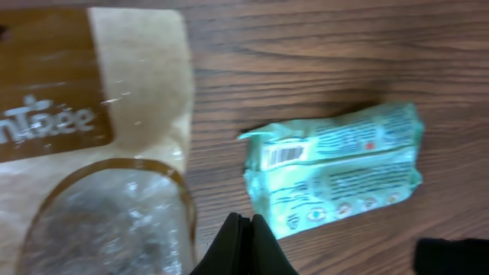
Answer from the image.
Based on the photo, is the teal packet too wide to grip with fingers that open to 4 cm? Return a boolean. true
Toward which side of the image, left or right, must the teal packet move to be horizontally centred? left
